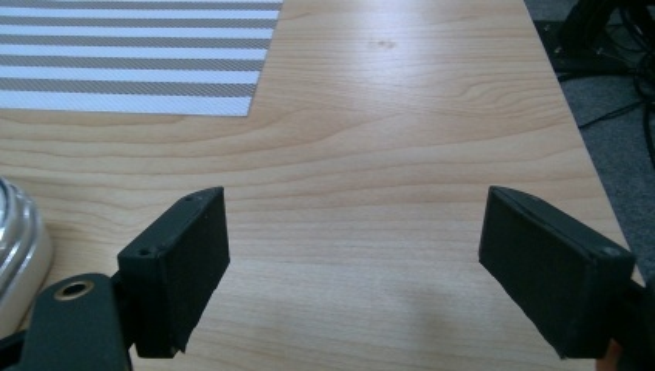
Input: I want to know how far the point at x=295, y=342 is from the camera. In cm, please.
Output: Depth: 11.8 centimetres.
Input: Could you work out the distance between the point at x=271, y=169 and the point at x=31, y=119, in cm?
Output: The distance is about 14.4 centimetres.
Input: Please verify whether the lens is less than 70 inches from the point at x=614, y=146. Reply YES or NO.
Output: YES
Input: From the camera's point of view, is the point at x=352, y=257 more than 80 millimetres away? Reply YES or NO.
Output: YES
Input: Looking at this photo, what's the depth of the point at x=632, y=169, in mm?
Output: I'd say 1022 millimetres.
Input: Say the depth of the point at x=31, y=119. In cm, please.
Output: I'd estimate 18.7 centimetres.
